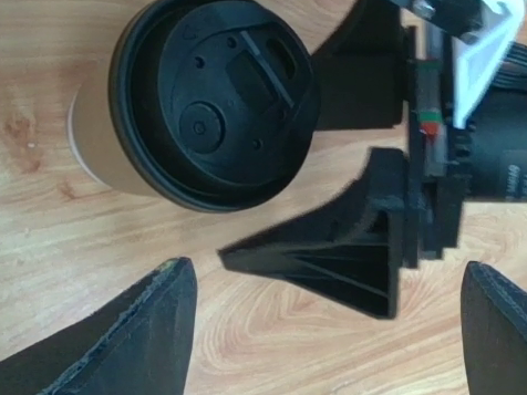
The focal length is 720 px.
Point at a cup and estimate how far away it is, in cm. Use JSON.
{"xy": [213, 101], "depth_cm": 26.7}
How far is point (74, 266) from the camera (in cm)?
33.2
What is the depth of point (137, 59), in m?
0.26
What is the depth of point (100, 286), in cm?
33.9
